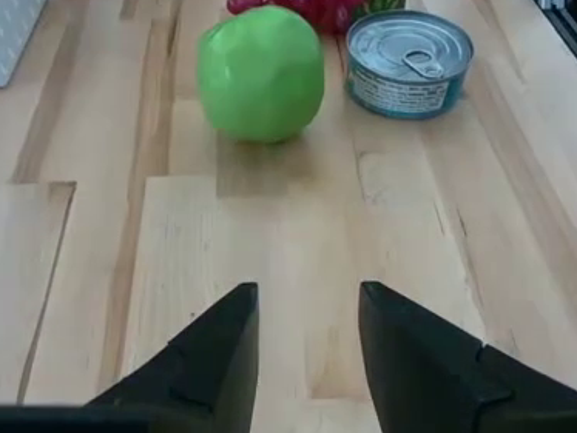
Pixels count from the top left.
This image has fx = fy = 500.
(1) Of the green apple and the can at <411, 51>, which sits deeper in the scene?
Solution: can
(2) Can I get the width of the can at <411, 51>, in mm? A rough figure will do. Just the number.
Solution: 77
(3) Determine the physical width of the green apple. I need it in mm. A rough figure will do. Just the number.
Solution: 73
